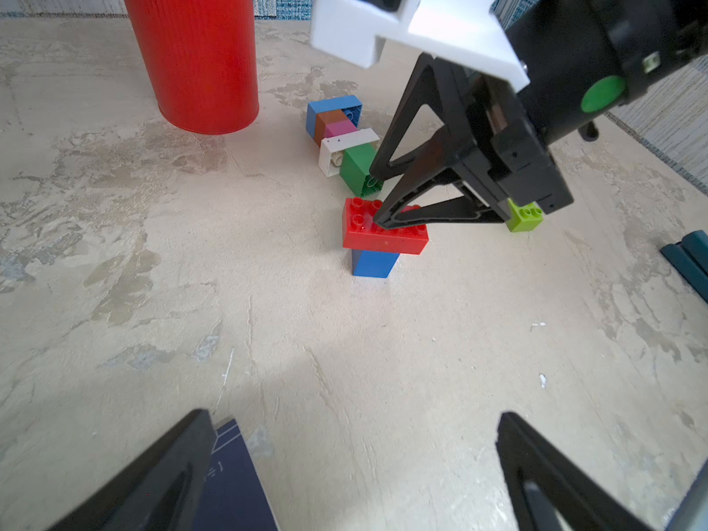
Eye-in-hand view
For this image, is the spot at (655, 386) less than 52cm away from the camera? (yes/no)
yes

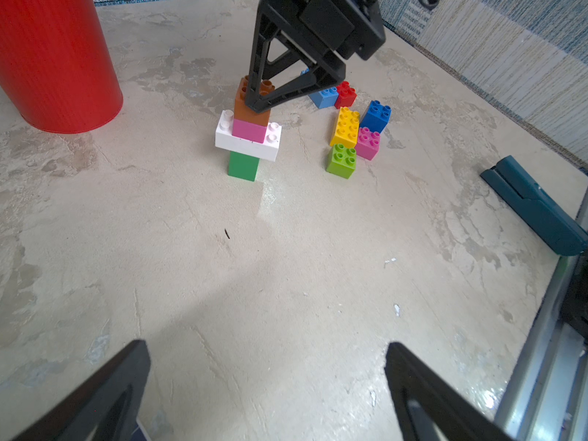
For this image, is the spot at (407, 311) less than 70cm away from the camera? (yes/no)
yes

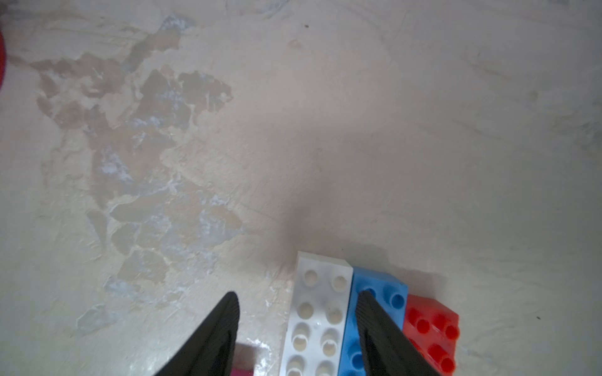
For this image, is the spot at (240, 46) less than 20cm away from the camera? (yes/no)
yes

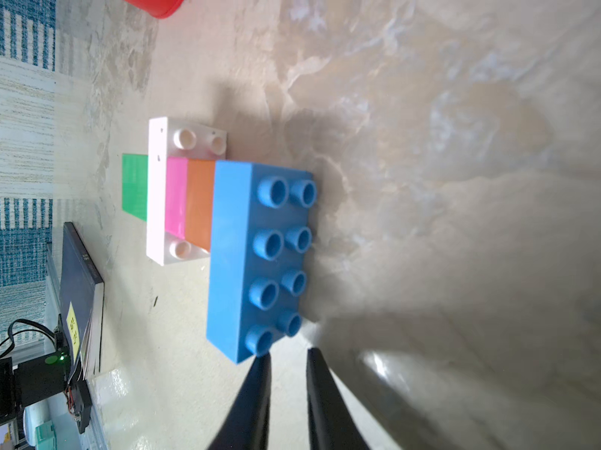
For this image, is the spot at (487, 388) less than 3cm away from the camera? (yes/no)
no

